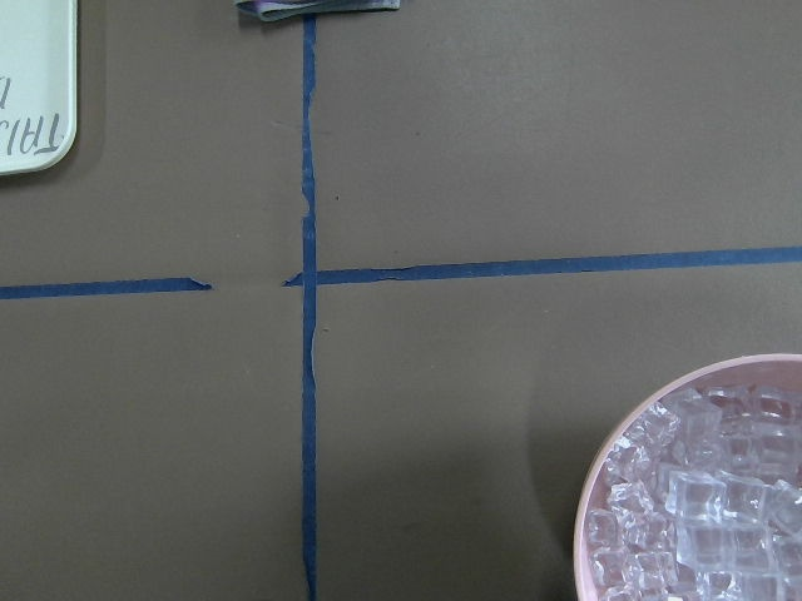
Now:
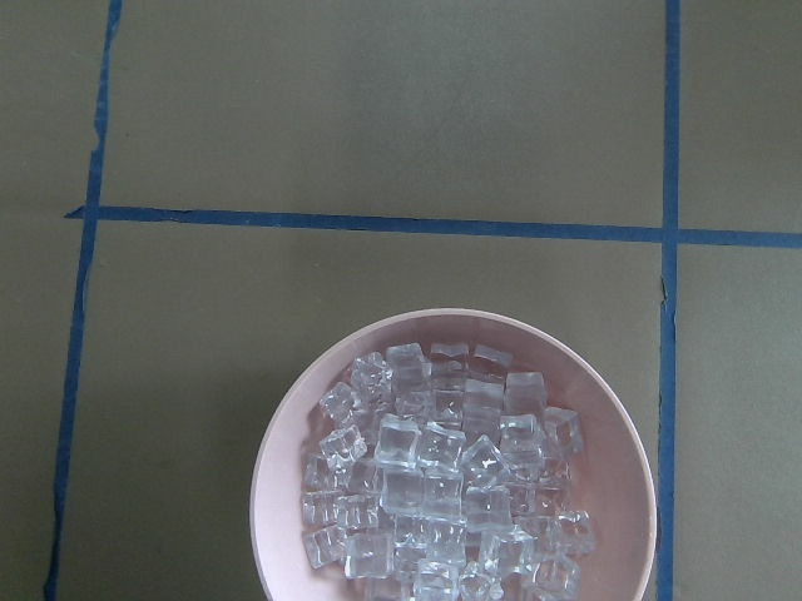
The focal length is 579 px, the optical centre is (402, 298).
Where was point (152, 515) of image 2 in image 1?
[407, 580]
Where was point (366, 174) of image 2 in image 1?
[587, 213]
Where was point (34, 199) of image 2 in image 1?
[251, 271]
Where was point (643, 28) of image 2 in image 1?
out of view
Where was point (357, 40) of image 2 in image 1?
[560, 78]
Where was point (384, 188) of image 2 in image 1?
[608, 225]
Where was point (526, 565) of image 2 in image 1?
out of view
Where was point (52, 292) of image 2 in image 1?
[279, 361]
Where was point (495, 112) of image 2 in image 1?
[717, 135]
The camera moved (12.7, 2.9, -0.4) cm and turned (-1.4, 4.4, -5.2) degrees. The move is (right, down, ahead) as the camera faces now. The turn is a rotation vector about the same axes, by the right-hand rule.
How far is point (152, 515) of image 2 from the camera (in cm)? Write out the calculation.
In image 1: (407, 580)
Lens distortion: small
Without the rotation = (407, 580) rotated by (1.4, -4.4, 5.2) degrees = (338, 561)
Disparity in x = 338 - 152 = 186 px
Pixels from centre = 338 - 402 = -64 px
Depth = (focal length * move right - pixels from centre * move ahead) / disparity = (579 * 12.7 - (-64) * (-0.4)) / 186 = (7353.3 - 25.6) / 186 = 7327.7 / 186 = 39.4 cm
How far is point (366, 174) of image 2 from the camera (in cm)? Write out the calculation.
In image 1: (587, 213)
Lens distortion: small
Without the rotation = (587, 213) rotated by (1.4, -4.4, 5.2) degrees = (547, 215)
Disparity in x = 547 - 366 = 181 px
Pixels from centre = 547 - 402 = 145 px
Depth = (focal length * move right - pixels from centre * move ahead) / disparity = (579 * 12.7 - 145 * (-0.4)) / 181 = (7353.3 - (-58)) / 181 = 7411.3 / 181 = 40.9 cm
